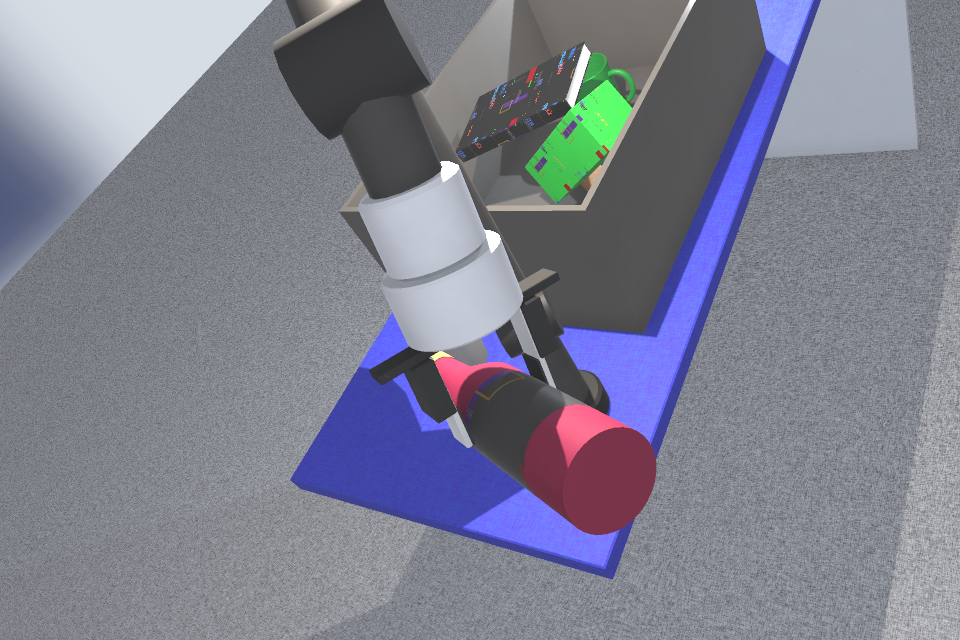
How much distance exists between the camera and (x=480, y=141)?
3.821 feet

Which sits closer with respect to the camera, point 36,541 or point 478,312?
point 478,312

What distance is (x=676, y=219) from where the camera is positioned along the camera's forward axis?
3.469 ft

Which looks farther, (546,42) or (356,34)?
(546,42)

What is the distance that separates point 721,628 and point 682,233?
97.4 cm

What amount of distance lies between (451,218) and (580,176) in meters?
0.714

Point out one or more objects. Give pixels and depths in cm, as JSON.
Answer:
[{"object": "book", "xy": [525, 103], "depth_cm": 114.3}, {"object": "box", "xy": [579, 142], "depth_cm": 106.0}]

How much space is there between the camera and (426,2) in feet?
15.284

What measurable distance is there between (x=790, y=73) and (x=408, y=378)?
1.020 meters

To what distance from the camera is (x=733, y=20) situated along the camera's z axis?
3.807 ft

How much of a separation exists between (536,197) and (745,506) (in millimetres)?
947

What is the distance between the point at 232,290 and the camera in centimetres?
345.5

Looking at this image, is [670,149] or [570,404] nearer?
[570,404]

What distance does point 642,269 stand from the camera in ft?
3.241

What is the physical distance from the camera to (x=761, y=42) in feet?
4.142

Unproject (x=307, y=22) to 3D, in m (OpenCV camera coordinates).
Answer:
(-0.091, -0.156, 0.410)

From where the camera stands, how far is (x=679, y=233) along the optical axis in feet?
3.507

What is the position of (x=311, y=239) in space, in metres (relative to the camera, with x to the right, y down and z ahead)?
(-0.743, -0.355, 3.439)
